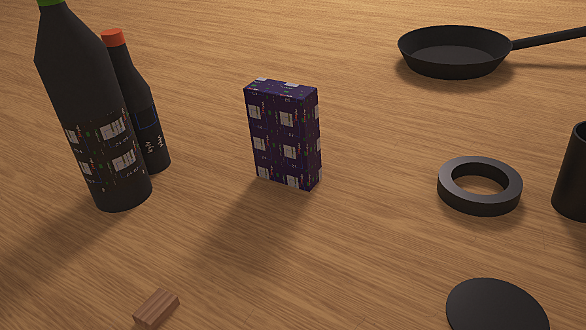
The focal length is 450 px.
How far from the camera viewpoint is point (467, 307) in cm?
48.4

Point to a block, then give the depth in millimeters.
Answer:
(155, 310), 502 millimeters

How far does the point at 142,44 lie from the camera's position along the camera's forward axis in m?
1.295

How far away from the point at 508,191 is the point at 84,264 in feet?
1.867

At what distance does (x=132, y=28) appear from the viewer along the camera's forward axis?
4.683ft

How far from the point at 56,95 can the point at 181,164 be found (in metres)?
0.242

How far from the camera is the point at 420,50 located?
107.5 cm

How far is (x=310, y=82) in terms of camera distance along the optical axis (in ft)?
3.244

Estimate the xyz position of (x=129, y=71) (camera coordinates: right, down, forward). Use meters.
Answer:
(-0.240, -0.137, 0.663)

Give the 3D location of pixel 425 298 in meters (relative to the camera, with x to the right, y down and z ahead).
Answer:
(0.148, 0.149, 0.503)

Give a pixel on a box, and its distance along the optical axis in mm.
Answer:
(284, 131), 634 mm

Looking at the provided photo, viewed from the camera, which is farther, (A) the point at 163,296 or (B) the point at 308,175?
(B) the point at 308,175

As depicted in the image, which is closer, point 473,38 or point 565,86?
point 565,86

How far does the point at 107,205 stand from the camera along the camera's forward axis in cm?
66.6

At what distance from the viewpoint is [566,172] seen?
0.568m

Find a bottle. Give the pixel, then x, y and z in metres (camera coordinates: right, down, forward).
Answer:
(138, 103), at (-0.233, -0.092, 0.678)

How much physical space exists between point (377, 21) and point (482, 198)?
0.829m

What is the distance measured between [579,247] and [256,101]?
17.67 inches

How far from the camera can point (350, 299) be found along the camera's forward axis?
1.674 ft

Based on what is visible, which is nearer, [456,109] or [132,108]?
[132,108]
